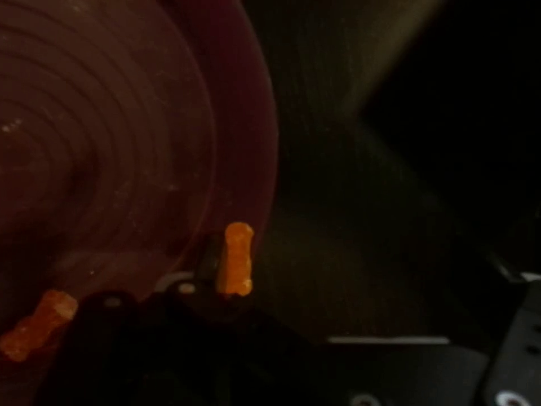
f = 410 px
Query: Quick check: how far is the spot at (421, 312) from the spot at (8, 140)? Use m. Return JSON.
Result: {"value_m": 0.253}
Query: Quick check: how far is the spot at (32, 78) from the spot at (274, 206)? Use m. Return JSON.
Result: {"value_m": 0.107}
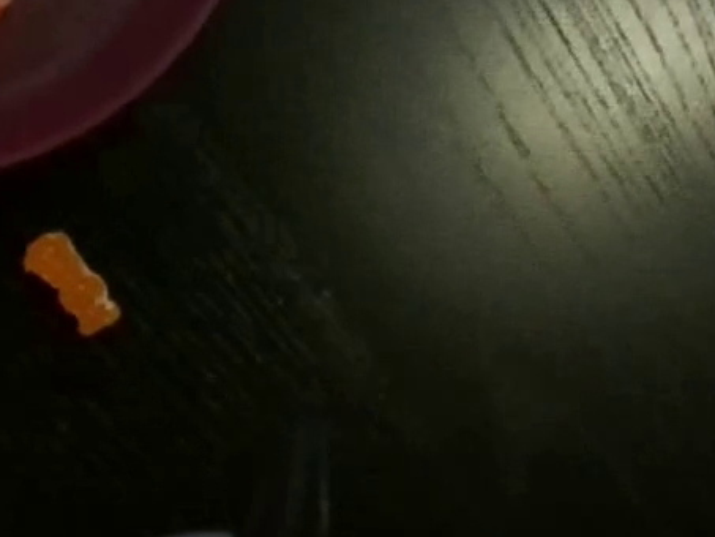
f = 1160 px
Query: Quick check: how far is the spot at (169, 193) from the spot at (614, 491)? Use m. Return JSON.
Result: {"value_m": 0.174}
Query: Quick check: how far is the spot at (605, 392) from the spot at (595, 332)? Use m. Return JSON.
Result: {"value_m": 0.021}
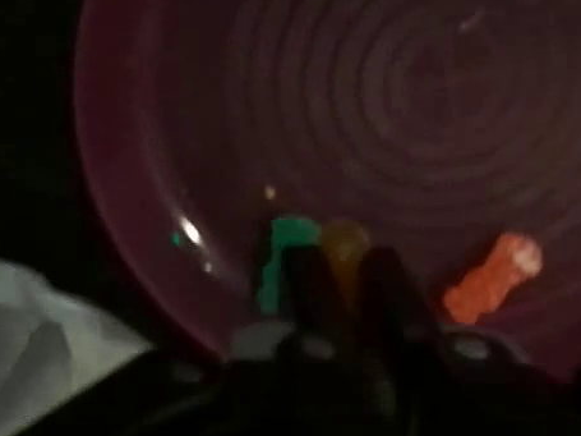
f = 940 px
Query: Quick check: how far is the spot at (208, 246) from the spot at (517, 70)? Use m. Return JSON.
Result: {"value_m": 0.092}
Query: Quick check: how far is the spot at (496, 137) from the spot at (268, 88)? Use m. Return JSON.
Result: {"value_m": 0.060}
